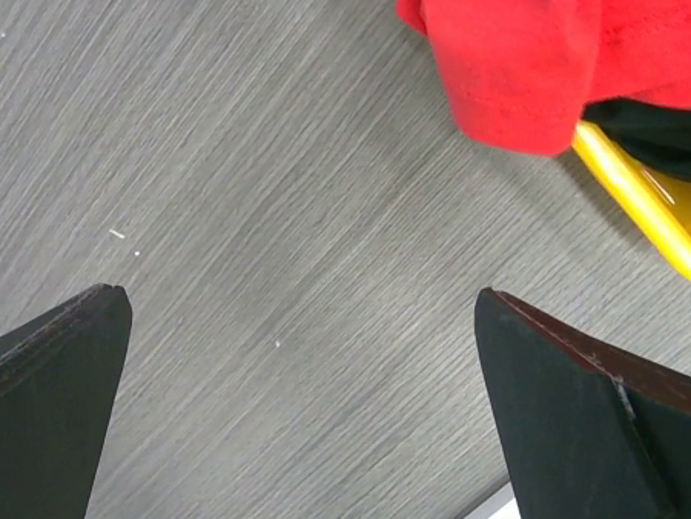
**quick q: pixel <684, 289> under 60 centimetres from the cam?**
yep

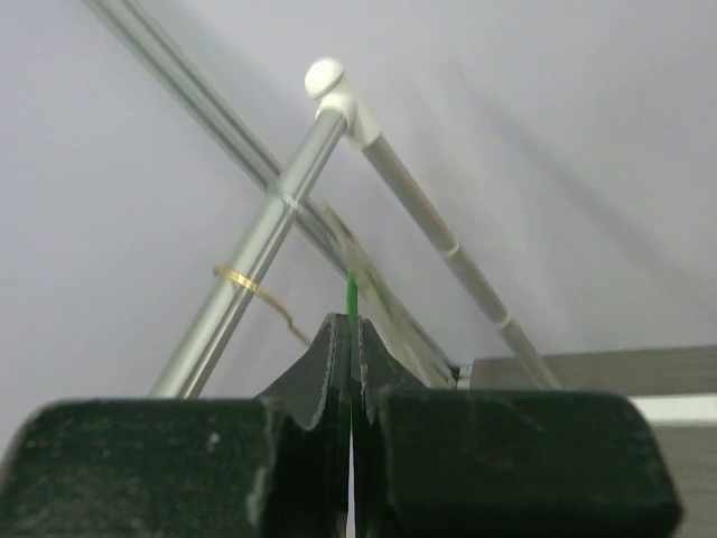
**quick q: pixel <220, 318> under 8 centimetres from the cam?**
nope

